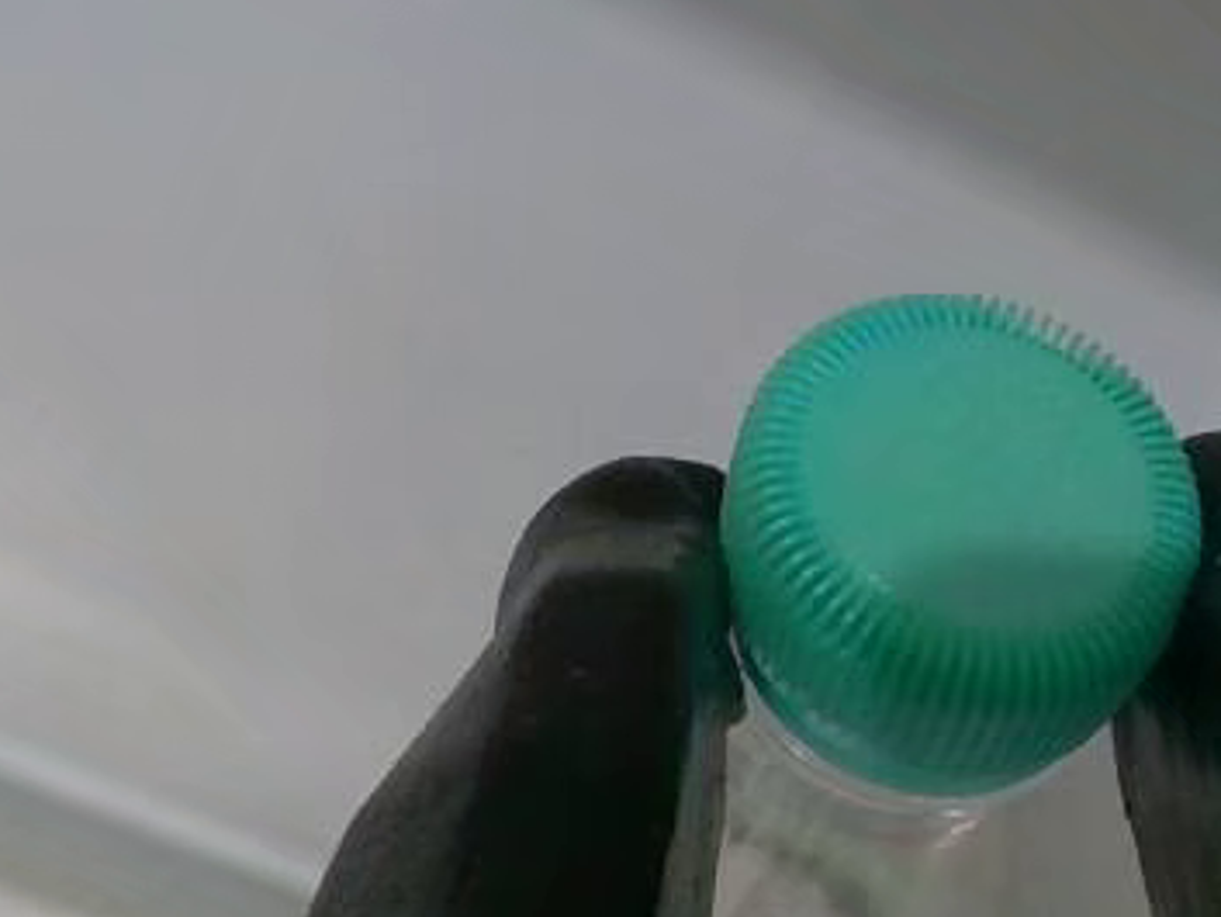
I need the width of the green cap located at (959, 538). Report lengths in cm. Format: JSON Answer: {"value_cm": 2.8}
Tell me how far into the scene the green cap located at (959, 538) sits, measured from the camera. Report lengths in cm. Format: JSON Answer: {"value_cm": 8.3}
